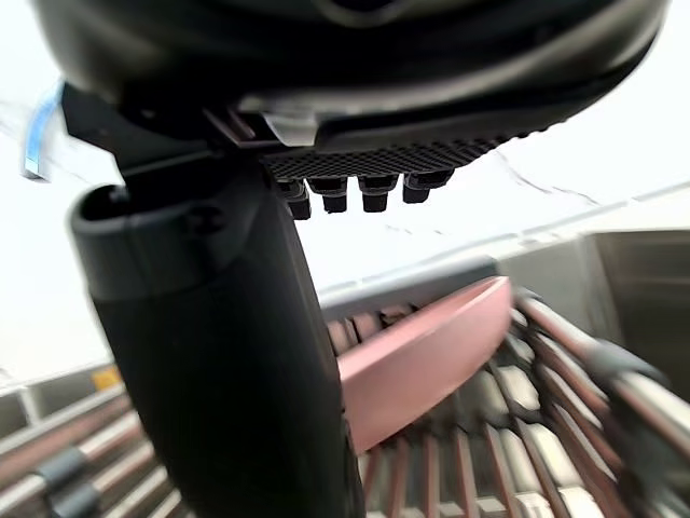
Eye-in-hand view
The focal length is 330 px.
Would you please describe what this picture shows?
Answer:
A black gripper is seen close up over a rack with rod-like bars that holds a pink, dish-like object, with a white, faintly veined surface behind it.
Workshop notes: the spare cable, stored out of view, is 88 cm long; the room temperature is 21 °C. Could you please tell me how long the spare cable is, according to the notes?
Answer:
The spare cable is 88 cm long.
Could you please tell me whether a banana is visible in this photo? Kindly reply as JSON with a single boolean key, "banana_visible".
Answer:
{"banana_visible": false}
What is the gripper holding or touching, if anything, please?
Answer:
Possibly a pink dish; contact is unclear
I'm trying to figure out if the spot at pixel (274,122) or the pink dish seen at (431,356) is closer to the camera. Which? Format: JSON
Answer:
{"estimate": "spot at pixel (274,122)"}
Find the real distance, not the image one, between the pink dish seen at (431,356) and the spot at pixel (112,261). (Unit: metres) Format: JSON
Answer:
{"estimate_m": 0.118}
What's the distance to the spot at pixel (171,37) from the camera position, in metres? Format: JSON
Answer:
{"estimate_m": 0.040}
